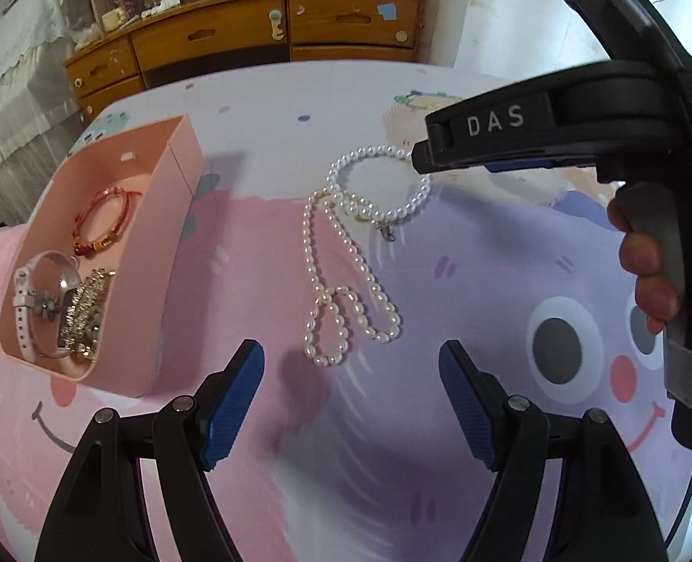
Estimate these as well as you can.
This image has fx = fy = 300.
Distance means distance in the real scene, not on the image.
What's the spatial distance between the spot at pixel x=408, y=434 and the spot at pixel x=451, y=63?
0.588 m
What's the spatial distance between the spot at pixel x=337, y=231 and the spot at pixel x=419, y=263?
0.051 m
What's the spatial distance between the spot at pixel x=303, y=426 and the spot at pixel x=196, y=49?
0.940 m
